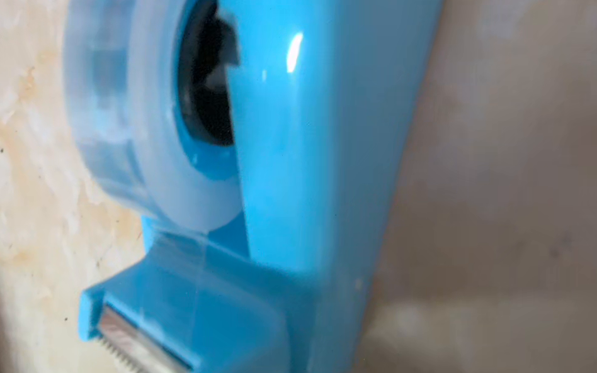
Measured from the camera, the blue tape dispenser seen at x=296, y=77 is 6 cm away.
The z-distance from the camera to point x=235, y=78 is 6 cm.
Of point x=480, y=355 and point x=30, y=245, the more distant from the viewpoint is point x=30, y=245.
The z-distance from the camera to point x=553, y=164 is 8 cm.
The distance between the lens and point x=49, y=221 is 16 cm.
